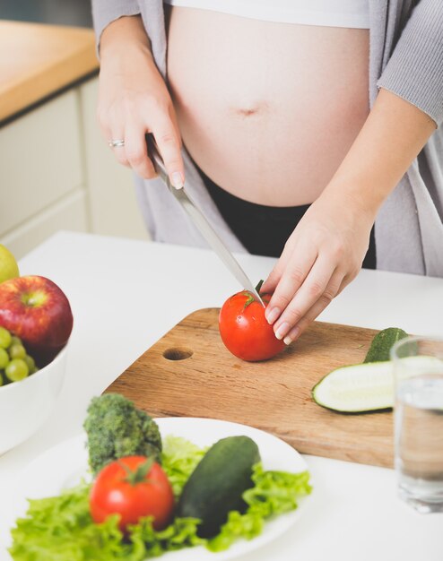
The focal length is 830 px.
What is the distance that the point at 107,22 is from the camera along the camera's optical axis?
149cm

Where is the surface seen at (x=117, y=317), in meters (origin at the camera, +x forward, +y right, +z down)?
(1.28, -0.16, 0.06)

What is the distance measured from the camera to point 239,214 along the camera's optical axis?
1.53 meters

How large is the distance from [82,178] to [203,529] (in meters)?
1.75

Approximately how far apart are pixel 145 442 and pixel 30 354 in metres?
0.18

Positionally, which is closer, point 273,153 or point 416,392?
point 416,392

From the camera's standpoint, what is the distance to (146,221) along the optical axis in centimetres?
171

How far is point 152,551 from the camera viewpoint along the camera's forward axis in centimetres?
72

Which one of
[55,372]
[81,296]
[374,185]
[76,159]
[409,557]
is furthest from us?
[76,159]

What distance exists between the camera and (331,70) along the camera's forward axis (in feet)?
4.30

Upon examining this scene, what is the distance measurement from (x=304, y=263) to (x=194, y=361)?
198mm

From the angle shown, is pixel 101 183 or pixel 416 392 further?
pixel 101 183

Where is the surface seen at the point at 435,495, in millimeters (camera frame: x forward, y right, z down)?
(808, 208, 209)

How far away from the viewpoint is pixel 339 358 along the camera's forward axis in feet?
3.64

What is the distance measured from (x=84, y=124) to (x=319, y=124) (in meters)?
1.15

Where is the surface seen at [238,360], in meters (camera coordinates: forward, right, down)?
(1.11, 0.02, 0.11)

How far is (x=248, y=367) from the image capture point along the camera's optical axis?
109 centimetres

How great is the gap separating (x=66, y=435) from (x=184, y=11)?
0.77m

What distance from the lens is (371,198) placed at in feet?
3.72

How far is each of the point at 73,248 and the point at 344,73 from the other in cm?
58

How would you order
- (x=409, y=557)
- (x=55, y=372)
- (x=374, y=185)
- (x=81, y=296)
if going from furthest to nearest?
(x=81, y=296) → (x=374, y=185) → (x=55, y=372) → (x=409, y=557)

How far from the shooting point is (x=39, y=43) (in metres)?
2.32
